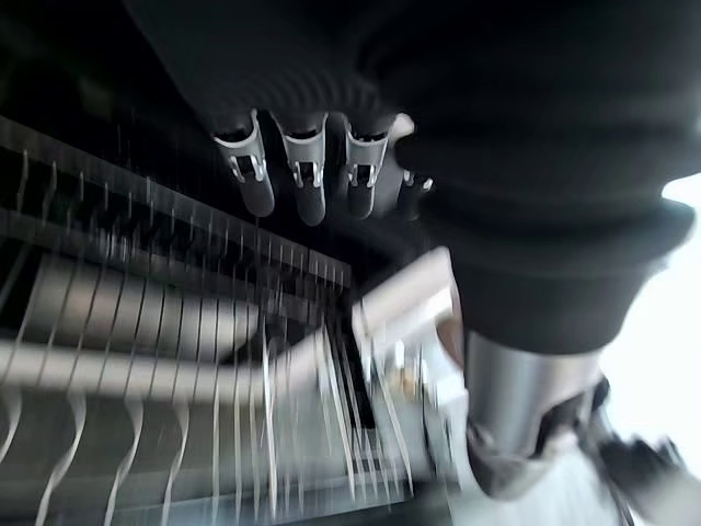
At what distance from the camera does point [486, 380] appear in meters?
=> That's 0.105 m.
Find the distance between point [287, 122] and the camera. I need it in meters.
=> 0.120 m.
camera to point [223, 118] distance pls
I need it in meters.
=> I'd estimate 0.095 m.
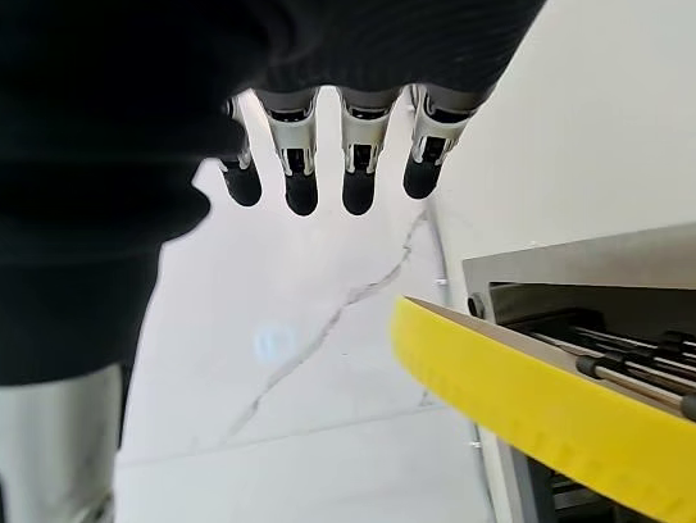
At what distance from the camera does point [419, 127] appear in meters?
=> That's 0.134 m.
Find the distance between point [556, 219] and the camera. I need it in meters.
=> 0.236 m.
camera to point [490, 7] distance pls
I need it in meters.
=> I'd estimate 0.064 m.
